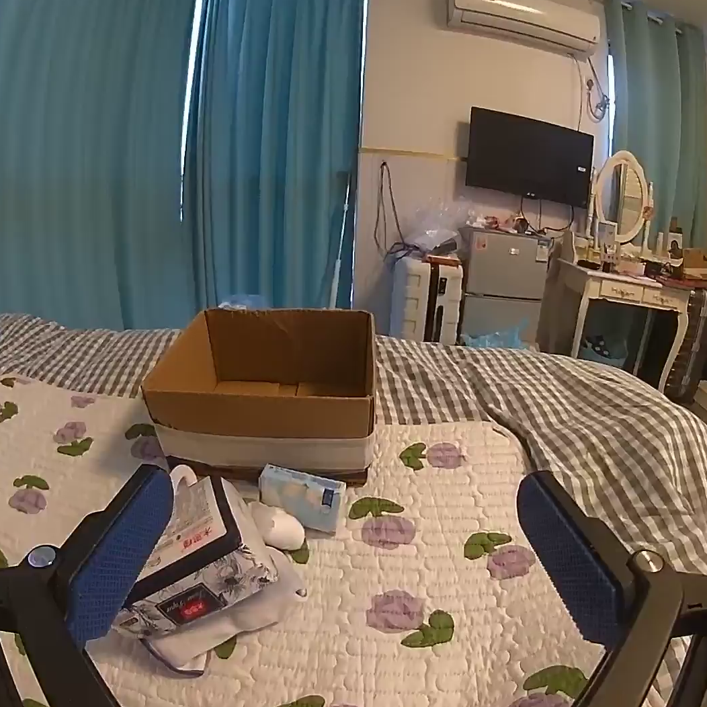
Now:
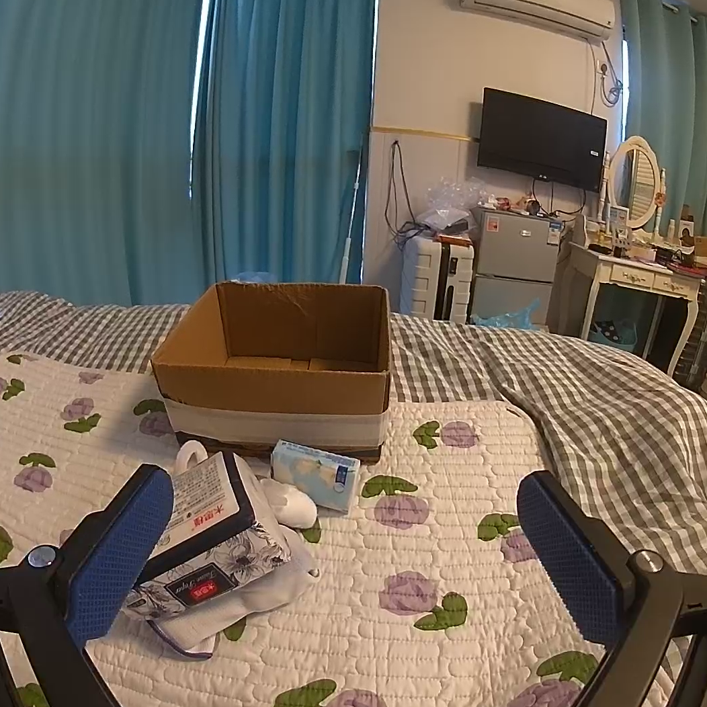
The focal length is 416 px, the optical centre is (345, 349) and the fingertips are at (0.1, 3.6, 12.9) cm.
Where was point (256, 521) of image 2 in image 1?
[242, 543]
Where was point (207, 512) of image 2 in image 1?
[195, 534]
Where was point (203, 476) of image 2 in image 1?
[192, 499]
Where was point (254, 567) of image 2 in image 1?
[242, 587]
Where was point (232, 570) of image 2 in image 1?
[220, 590]
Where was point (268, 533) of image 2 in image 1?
[254, 554]
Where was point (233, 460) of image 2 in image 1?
[221, 485]
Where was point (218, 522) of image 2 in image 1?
[206, 544]
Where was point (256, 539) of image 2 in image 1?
[243, 561]
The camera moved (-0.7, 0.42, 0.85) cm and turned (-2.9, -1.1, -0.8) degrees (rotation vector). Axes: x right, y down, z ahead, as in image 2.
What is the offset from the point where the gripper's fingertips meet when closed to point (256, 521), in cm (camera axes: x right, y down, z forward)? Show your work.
Same point in image 1: (242, 543)
Lens distortion: too large to triangulate
Depth ≈ 21.8 cm
Right of the camera ≈ -5.1 cm
Down from the camera ≈ 9.8 cm
From the fingertips = (right, down, depth) - fingertips = (-5.1, 9.8, 21.8) - (0.1, 3.6, 12.9) = (-5.2, 6.2, 8.9) cm
If I closed now, would that point be between the fingertips? no
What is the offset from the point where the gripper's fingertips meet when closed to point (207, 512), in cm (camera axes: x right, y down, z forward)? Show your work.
Same point in image 1: (195, 534)
Lens distortion: too large to triangulate
Depth ≈ 22.0 cm
Right of the camera ≈ -8.1 cm
Down from the camera ≈ 9.5 cm
From the fingertips = (right, down, depth) - fingertips = (-8.1, 9.5, 22.0) - (0.1, 3.6, 12.9) = (-8.2, 5.9, 9.1) cm
If I closed now, would that point be between the fingertips? no
